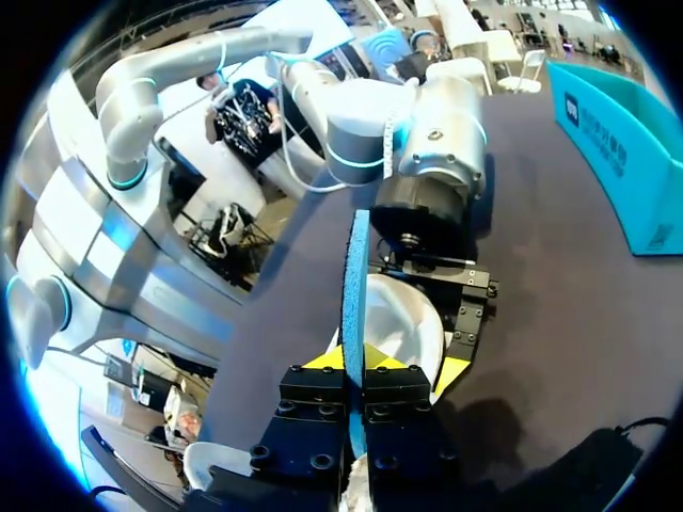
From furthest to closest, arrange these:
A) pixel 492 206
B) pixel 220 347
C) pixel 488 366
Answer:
pixel 220 347, pixel 492 206, pixel 488 366

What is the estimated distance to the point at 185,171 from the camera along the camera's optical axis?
1.91 meters

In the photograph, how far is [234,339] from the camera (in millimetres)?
374

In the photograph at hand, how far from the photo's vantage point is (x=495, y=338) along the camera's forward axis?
176mm

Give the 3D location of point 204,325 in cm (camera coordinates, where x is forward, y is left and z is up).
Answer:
(56.4, 47.5, -19.8)

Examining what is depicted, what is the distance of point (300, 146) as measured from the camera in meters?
1.38

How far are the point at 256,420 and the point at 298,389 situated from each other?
0.28m

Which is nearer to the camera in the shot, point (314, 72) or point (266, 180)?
point (314, 72)

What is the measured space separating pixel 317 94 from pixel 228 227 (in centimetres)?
183.7

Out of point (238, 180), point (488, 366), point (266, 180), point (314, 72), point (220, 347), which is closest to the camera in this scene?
point (488, 366)

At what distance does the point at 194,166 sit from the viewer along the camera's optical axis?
2006 millimetres

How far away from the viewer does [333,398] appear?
75 mm

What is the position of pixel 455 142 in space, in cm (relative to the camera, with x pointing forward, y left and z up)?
(17.9, -9.5, 11.6)

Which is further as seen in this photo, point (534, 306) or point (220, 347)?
point (220, 347)

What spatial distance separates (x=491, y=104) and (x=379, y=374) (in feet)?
2.22

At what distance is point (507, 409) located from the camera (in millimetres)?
132

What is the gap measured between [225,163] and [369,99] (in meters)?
3.00

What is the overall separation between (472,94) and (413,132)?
123mm

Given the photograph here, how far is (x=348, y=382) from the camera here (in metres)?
0.09

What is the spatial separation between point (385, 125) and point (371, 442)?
0.891 feet

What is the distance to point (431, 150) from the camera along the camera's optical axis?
18.4cm

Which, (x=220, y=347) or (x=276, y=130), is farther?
(x=276, y=130)

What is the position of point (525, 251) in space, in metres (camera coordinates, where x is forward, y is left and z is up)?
(0.201, -0.190, 0.013)
